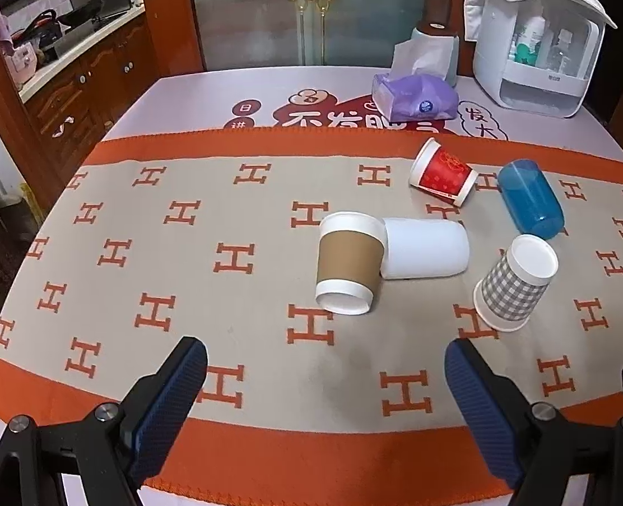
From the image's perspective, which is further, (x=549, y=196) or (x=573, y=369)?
(x=549, y=196)

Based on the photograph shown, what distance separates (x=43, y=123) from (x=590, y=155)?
1.82 metres

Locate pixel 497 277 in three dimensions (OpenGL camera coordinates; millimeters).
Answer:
(183, -25, -306)

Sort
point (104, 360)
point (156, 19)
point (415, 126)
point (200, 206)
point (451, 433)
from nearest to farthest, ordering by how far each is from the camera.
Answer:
point (451, 433)
point (104, 360)
point (200, 206)
point (415, 126)
point (156, 19)

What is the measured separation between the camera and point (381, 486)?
0.25 meters

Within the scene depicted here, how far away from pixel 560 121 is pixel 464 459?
74.8 cm

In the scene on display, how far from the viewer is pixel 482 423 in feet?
0.27

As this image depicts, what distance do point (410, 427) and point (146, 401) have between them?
0.870 ft

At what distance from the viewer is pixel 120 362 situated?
1.058 feet

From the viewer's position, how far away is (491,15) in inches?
20.26

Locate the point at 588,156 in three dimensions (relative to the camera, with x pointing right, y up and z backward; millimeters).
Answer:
(566, 196, -518)

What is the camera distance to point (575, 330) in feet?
1.03

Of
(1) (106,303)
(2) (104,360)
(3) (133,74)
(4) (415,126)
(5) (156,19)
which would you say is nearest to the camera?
(2) (104,360)

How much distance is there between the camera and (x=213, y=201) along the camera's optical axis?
1.512 feet

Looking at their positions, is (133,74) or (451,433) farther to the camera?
(133,74)

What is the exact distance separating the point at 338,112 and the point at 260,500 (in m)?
0.60

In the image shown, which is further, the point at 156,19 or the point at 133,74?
the point at 133,74

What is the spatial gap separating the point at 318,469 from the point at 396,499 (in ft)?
0.24

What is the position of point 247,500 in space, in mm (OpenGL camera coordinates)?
(-59, -217, -242)

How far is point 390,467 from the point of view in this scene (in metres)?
0.26

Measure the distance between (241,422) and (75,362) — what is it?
0.21m

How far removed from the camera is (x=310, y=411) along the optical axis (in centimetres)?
29.3

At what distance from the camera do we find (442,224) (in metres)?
0.35
